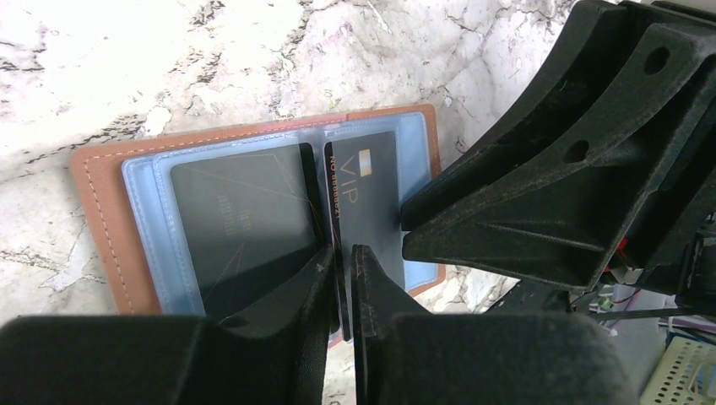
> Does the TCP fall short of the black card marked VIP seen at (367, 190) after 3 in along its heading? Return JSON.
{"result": false}
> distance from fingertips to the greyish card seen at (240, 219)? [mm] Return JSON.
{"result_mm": 43}
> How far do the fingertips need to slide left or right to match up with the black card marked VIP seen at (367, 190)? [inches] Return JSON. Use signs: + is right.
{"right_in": 0.4}
